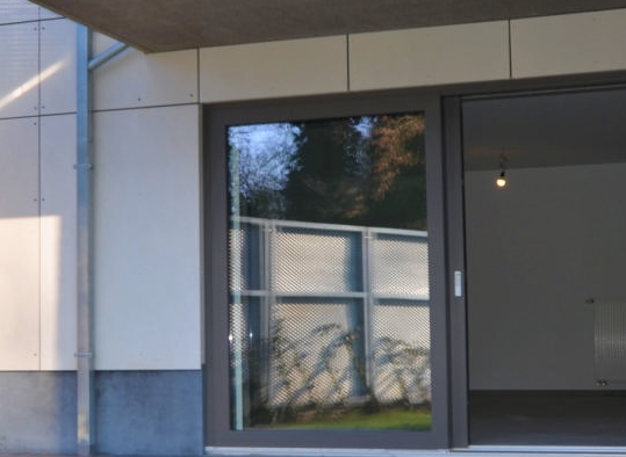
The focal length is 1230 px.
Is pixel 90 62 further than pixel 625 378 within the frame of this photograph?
No

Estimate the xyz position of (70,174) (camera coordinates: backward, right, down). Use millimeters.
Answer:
(-8518, -1676, -372)

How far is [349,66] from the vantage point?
26.1 feet

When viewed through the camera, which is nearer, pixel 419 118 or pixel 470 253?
pixel 419 118

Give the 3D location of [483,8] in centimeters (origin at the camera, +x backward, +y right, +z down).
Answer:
(-740, 103, -133)

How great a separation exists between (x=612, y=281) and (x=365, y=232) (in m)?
7.38

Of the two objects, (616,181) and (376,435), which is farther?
(616,181)

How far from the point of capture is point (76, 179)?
8485 mm

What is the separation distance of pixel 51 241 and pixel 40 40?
4.72 ft

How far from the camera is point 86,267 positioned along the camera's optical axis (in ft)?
27.3

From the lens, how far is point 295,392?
321 inches

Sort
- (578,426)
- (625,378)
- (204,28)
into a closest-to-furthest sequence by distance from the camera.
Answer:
(204,28), (578,426), (625,378)

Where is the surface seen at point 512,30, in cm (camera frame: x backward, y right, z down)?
(-762, 125, -123)

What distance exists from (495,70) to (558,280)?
763 centimetres

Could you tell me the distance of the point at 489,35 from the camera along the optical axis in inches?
302

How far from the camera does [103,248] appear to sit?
8427 mm

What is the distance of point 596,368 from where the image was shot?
14.5m

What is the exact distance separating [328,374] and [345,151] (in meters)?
1.48

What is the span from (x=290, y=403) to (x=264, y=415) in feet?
0.67

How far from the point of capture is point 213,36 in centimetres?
803

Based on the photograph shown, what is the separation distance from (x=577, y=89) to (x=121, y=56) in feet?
10.2

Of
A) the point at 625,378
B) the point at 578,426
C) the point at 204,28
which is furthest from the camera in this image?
the point at 625,378

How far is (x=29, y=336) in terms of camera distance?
8548 millimetres
